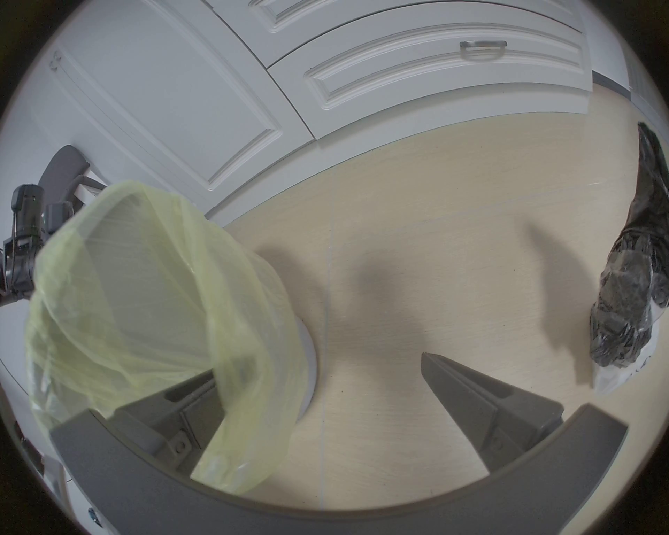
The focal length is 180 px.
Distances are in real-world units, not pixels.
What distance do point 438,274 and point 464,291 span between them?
34mm

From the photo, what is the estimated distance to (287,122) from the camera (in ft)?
1.03

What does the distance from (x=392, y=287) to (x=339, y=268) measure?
8.4 centimetres

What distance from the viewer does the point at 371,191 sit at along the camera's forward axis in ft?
1.01

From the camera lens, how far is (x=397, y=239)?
23.7cm

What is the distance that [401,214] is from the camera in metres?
0.25

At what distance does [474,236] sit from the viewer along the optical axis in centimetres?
18.4

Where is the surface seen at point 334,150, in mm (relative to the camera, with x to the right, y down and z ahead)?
(0, -276, 380)

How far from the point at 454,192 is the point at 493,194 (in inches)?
2.25

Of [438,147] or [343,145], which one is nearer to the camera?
[438,147]

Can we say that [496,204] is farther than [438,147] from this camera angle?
No

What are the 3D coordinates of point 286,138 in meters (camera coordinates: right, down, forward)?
(-0.107, -0.291, 0.345)

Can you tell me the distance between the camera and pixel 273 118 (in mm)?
304

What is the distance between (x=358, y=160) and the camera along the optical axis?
37.9 centimetres

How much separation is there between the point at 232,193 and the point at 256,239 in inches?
7.75

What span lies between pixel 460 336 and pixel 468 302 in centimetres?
3.6

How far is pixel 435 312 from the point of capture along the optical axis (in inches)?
6.78

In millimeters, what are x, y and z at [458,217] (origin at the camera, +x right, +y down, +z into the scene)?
(163, -65, 204)

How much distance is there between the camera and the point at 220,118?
283 millimetres

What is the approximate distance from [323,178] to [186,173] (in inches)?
15.94

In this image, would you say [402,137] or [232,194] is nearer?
[402,137]

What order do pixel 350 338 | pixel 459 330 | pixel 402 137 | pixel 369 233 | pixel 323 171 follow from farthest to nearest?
pixel 323 171
pixel 402 137
pixel 369 233
pixel 350 338
pixel 459 330

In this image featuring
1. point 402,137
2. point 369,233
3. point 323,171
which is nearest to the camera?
point 369,233
